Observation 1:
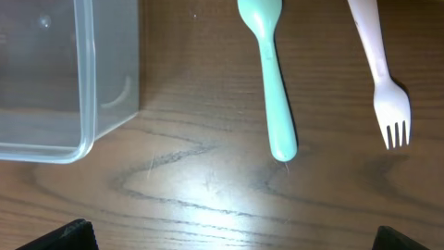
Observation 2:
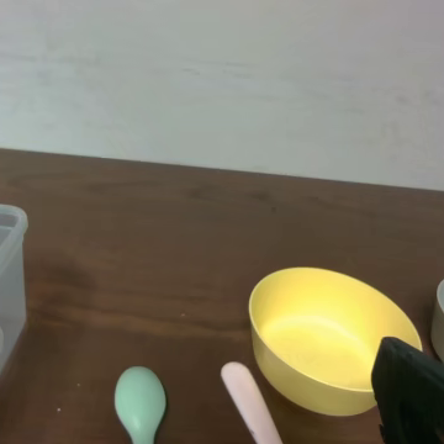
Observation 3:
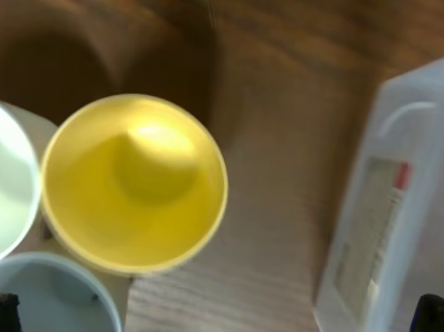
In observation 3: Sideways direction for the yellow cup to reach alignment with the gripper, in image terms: right.
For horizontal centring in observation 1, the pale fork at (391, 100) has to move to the left.
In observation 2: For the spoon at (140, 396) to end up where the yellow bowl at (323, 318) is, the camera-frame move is 15.1 cm right, 3.2 cm up and 8.0 cm forward.
